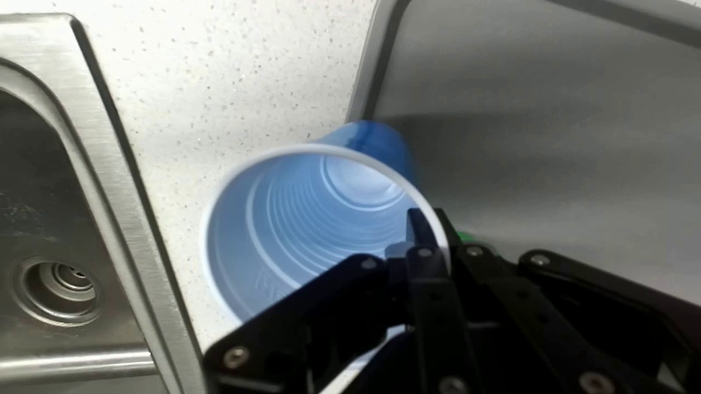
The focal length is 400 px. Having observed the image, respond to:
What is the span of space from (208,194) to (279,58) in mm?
121

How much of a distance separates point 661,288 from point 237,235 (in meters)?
0.405

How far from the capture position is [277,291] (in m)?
0.183

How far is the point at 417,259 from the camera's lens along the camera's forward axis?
4.77 inches

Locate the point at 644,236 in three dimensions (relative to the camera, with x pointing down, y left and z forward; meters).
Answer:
(0.038, -0.254, 0.350)

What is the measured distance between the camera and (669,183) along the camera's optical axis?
12.86 inches

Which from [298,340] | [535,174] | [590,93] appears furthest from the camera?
[535,174]

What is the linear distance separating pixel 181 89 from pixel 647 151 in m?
0.352

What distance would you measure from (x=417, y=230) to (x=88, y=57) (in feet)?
0.823

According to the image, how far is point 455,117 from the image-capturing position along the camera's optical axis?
29.3 centimetres

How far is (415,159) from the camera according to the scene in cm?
30.7

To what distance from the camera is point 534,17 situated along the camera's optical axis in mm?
264

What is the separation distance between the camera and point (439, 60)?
0.274 meters

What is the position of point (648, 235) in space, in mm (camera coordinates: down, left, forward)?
(37, -257, 349)

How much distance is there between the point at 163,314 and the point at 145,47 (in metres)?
0.235

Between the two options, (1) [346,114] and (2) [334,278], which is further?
(1) [346,114]

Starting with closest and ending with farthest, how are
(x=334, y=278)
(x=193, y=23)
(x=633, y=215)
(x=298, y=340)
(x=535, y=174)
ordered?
(x=298, y=340) < (x=334, y=278) < (x=193, y=23) < (x=535, y=174) < (x=633, y=215)

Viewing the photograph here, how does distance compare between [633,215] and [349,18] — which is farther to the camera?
[633,215]

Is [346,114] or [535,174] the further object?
[535,174]

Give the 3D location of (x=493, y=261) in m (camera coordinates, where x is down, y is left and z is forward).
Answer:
(0.021, -0.042, 0.121)

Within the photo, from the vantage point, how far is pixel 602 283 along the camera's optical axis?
4.33 inches

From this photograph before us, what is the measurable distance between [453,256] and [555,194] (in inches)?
9.28

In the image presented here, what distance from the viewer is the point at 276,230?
0.197 metres
